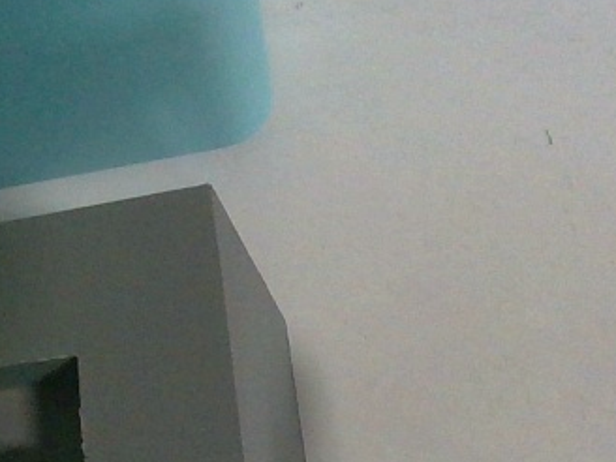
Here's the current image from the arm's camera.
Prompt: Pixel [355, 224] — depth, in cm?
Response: 18.9

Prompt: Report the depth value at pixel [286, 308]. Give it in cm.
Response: 18.4

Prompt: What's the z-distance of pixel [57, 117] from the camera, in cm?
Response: 15.7

